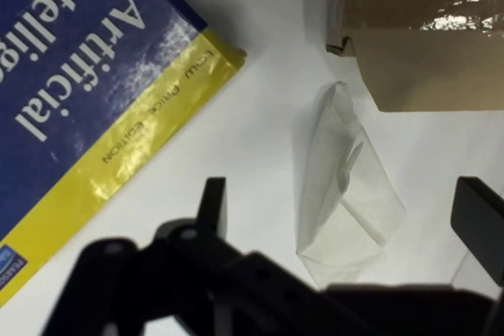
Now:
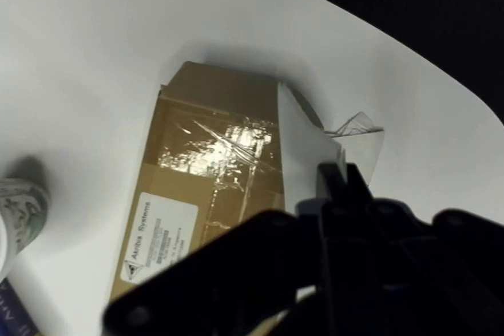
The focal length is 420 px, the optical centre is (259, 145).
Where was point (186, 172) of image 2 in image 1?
out of view
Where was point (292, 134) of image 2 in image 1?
out of view
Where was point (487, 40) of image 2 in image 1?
out of view
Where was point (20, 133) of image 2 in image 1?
out of view
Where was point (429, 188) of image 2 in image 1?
out of view
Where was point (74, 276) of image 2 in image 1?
out of view
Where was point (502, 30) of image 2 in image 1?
out of view
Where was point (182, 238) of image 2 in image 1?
out of view
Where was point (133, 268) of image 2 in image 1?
out of view
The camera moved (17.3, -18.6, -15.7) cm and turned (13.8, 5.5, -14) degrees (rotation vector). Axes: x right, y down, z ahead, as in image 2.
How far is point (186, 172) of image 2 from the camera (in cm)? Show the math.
Same point in image 1: out of view, so can't triangulate
Depth ≈ 34.5 cm
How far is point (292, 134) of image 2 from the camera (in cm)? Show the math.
Same point in image 1: out of view, so can't triangulate
Depth ≈ 19.1 cm
